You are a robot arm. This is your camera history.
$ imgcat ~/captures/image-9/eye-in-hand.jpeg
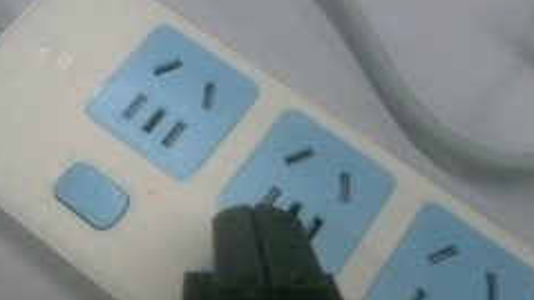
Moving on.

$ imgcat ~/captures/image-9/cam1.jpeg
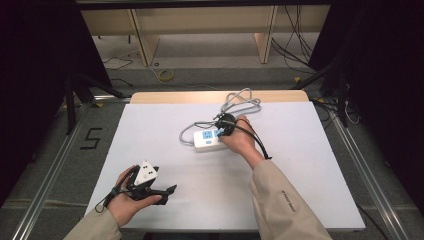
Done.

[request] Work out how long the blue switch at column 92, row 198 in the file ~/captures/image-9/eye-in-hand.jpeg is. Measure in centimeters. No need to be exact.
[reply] 2
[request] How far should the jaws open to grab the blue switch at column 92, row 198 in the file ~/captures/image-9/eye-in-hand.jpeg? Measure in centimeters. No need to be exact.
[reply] 1
